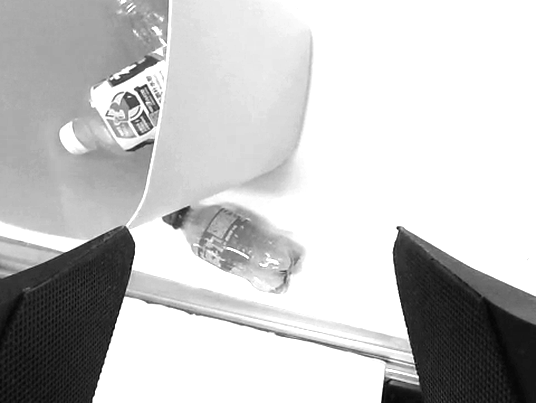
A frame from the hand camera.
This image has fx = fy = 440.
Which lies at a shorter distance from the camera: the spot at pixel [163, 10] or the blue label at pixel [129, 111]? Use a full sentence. Between the spot at pixel [163, 10] and the blue label at pixel [129, 111], the lens is nearest to the blue label at pixel [129, 111].
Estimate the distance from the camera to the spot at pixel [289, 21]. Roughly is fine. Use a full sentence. Seen from the camera, the spot at pixel [289, 21] lies at a depth of 37 centimeters.
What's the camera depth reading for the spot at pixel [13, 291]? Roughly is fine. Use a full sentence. The z-distance from the camera to the spot at pixel [13, 291] is 9 centimeters.
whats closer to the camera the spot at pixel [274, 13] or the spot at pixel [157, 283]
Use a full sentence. Between the spot at pixel [274, 13] and the spot at pixel [157, 283], the lens is nearest to the spot at pixel [274, 13].
